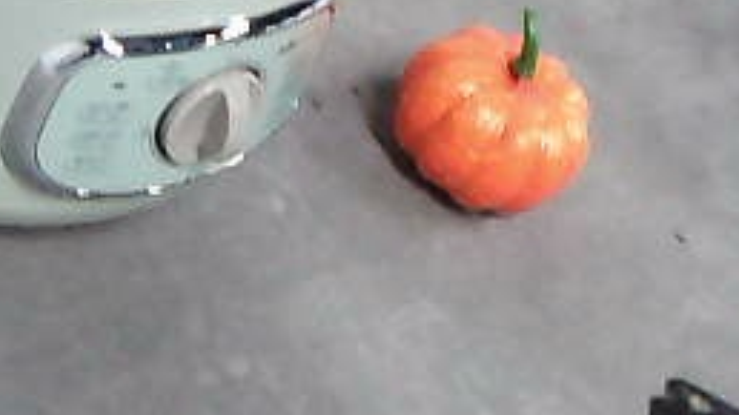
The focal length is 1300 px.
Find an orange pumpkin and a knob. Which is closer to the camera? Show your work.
Orange pumpkin: pixel (491, 121), depth ≈ 52.9 cm
Knob: pixel (204, 124), depth ≈ 41.8 cm
Depths: 41.8 < 52.9
Answer: knob
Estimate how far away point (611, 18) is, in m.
0.687
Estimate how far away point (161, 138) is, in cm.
41.3
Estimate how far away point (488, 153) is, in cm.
52.9
